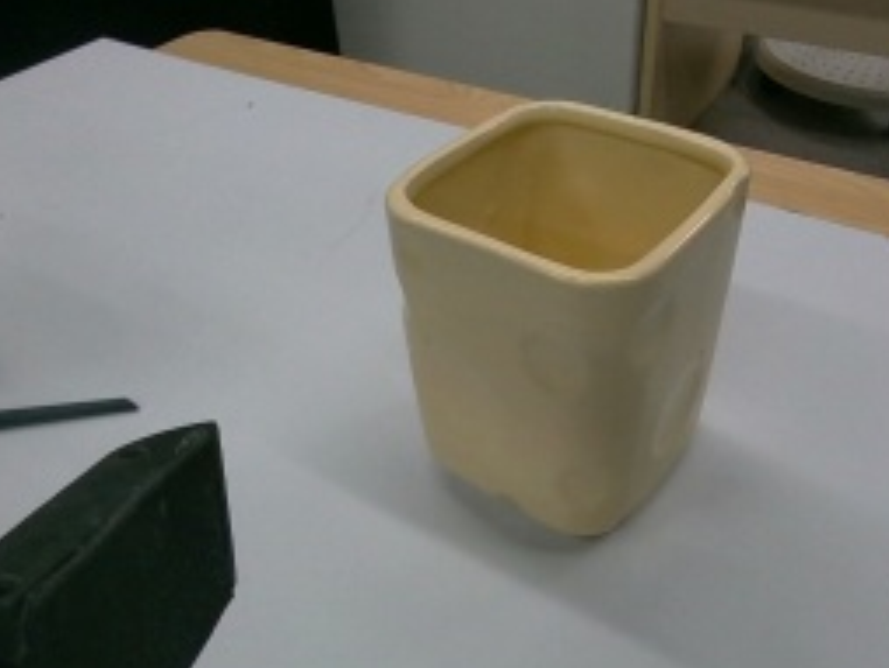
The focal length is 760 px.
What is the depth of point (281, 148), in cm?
45.7
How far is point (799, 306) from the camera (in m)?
0.334
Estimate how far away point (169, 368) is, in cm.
32.0
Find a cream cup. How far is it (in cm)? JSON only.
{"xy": [568, 309], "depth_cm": 17.9}
